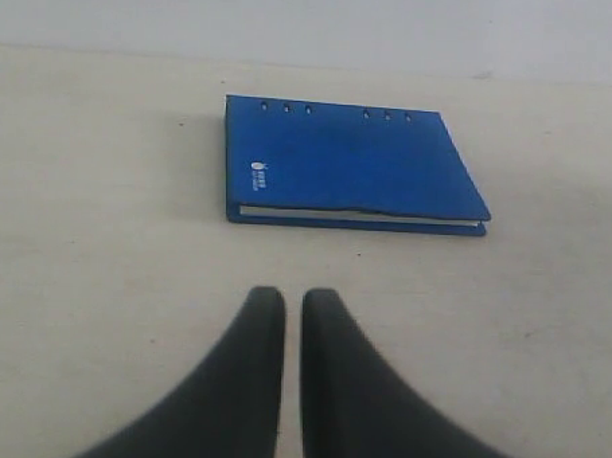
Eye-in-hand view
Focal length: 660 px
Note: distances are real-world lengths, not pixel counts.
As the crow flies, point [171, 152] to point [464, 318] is 262 millimetres.
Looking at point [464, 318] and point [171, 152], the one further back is point [171, 152].
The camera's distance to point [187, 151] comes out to 534 millimetres.
